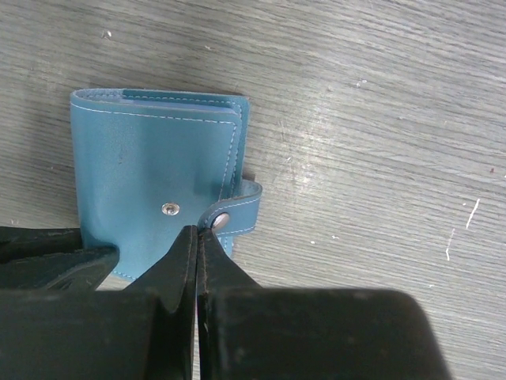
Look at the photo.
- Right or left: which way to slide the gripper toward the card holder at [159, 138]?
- For the card holder at [159, 138], it's left.
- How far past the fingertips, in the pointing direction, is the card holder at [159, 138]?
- 1.2 inches along the approach axis.
